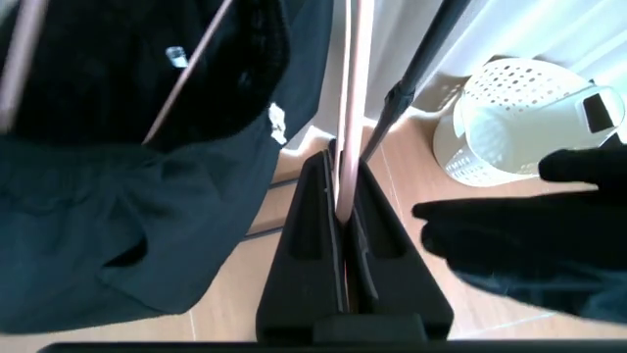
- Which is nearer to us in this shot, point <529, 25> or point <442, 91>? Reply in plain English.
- I'd say point <529, 25>.
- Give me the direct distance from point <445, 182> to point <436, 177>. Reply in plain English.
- I'd say 1.5 inches.
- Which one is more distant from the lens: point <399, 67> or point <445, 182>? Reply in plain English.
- Point <445, 182> is further.
